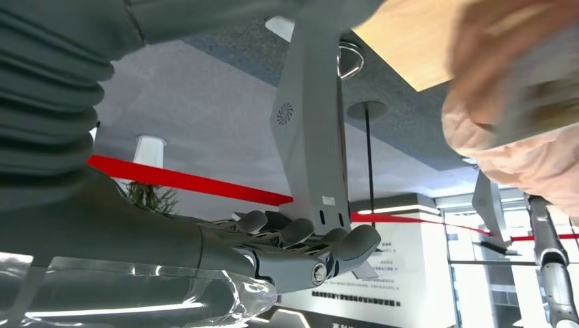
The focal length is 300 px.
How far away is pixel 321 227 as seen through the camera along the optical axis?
3.270ft

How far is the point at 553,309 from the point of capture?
1310mm

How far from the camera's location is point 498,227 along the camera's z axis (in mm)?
2887
